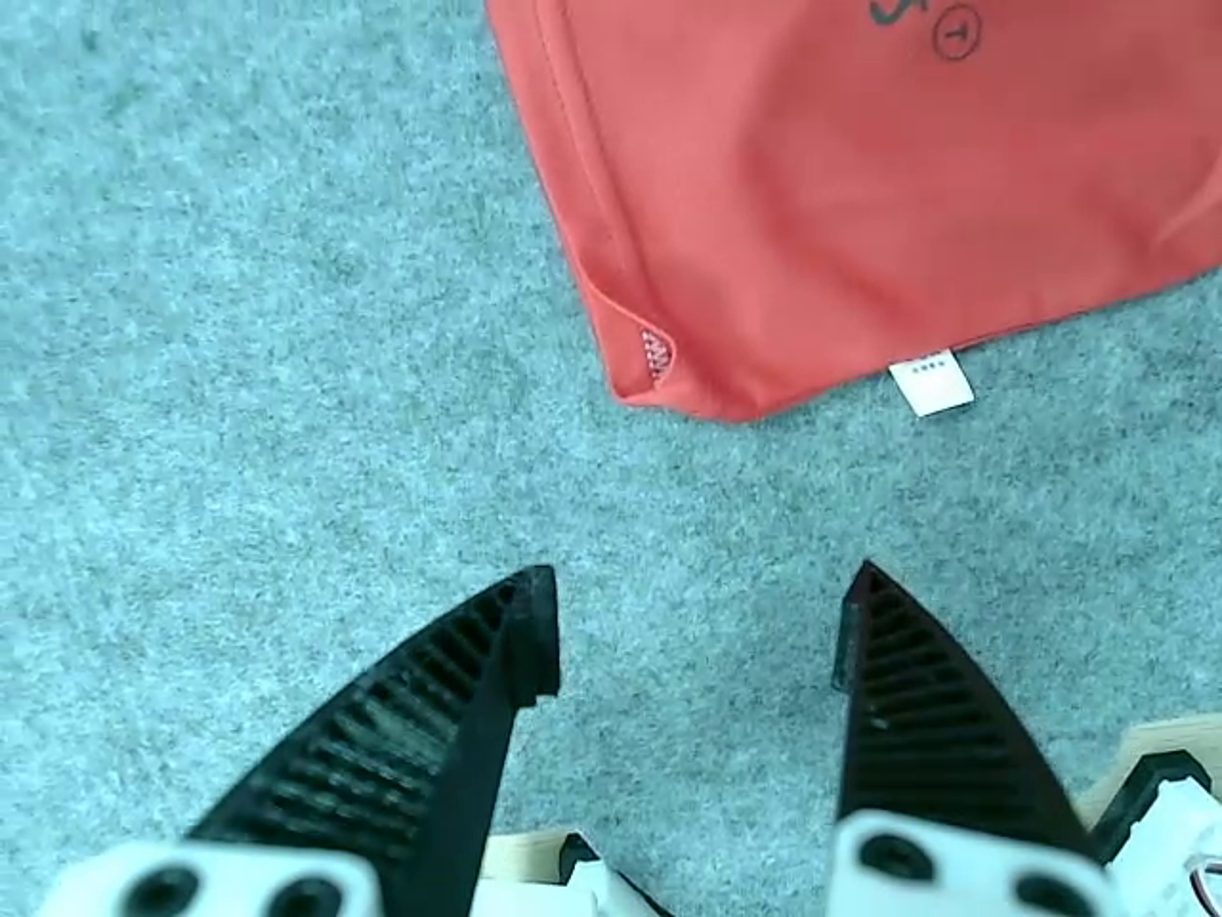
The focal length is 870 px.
- How much jaw opening does the small white tag require (centimeters)?
- about 1.6 cm
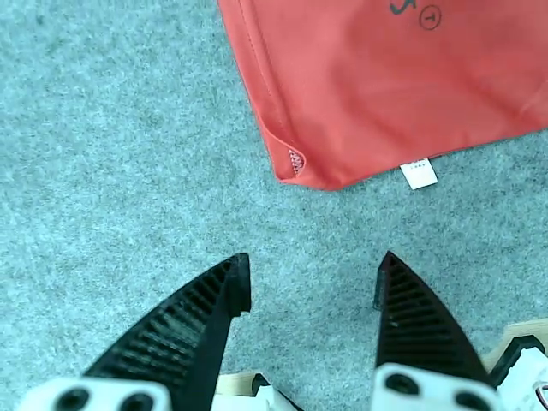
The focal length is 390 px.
- How much jaw opening does the white tag require (centimeters)?
- about 1.6 cm
